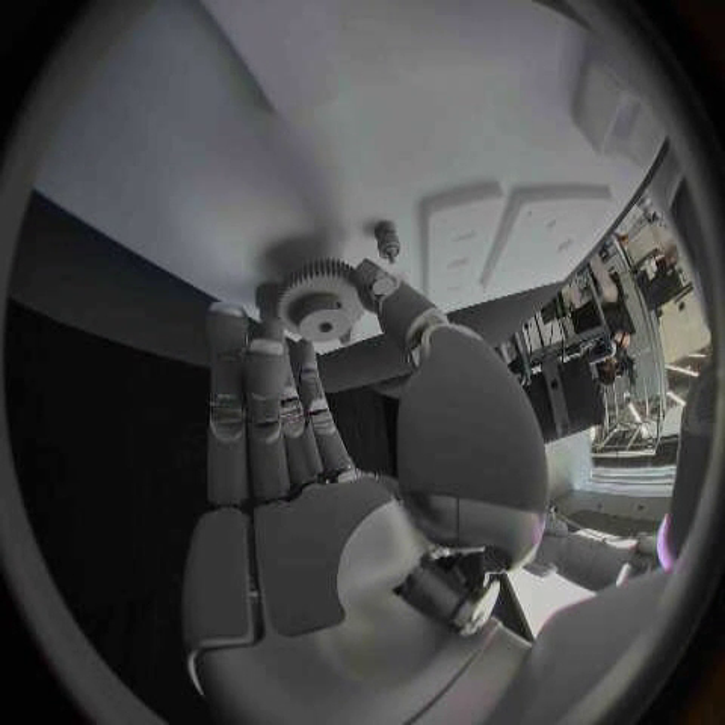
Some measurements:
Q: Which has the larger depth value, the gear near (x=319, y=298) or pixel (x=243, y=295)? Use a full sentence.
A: When the gear near (x=319, y=298) and pixel (x=243, y=295) are compared by camera distance, the farther is pixel (x=243, y=295).
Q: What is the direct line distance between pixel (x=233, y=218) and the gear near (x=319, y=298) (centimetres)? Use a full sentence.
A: The distance separating pixel (x=233, y=218) and the gear near (x=319, y=298) is roughly 6 cm.
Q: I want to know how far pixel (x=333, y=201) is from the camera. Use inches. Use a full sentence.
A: The distance between the lens and pixel (x=333, y=201) is 4 in.
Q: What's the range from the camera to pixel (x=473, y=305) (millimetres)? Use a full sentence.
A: Pixel (x=473, y=305) appears at a camera distance of 243 mm.
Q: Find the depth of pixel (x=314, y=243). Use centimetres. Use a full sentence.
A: Pixel (x=314, y=243) lies at roughly 12 cm from the camera.
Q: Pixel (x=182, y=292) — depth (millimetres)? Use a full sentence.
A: The depth of pixel (x=182, y=292) is 119 mm.
